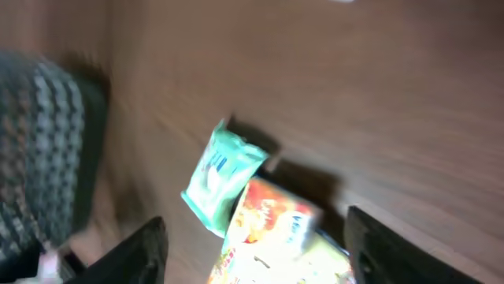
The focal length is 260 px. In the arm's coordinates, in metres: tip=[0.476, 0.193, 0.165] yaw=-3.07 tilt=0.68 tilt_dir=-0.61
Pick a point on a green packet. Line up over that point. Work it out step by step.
Green packet: pixel (231, 160)
Where the gripper would land: (347, 176)
Offset right in the picture ≈ -0.108 m
Offset up in the picture ≈ 0.012 m
Picture right, in the arm's axes = (cos(yaw), sin(yaw)) = (cos(-3.07), sin(-3.07)) = (-0.997, -0.072)
Picture up, in the arm's axes = (-sin(yaw), cos(yaw)) = (0.072, -0.997)
Move = offset right × picture right + offset up × picture up = -0.108 × (-0.997, -0.072) + 0.012 × (0.072, -0.997) = (0.109, -0.004) m
Goal = tip + move = (0.476, 0.193) + (0.109, -0.004) = (0.585, 0.189) m
Length of the move = √(0.109² + (-0.004)²) = 0.109 m
Lined up before moving (within 0.02 m)? 0.109 ≥ 0.02, so no
